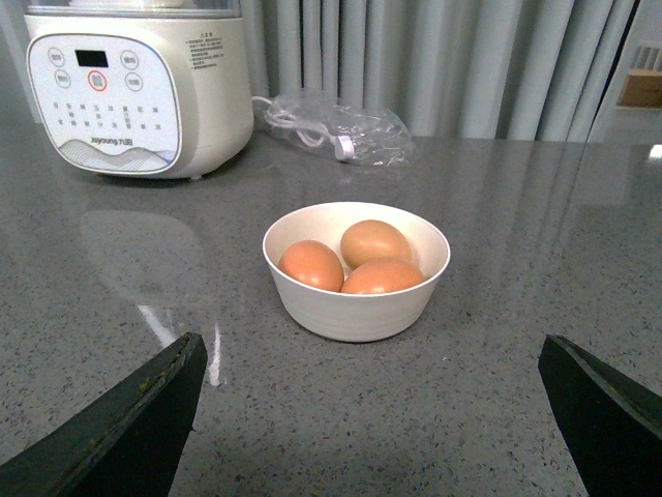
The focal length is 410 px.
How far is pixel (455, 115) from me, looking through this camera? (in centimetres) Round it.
Its depth is about 68 centimetres.

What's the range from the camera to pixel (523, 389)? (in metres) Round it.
Estimated at 0.22 metres.

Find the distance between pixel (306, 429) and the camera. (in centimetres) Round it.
Somewhere near 20 centimetres.

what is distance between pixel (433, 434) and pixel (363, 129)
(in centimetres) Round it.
Best guess: 42 centimetres.

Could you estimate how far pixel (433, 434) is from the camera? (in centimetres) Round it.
About 20 centimetres from the camera.

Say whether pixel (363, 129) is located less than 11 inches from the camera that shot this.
Nope.

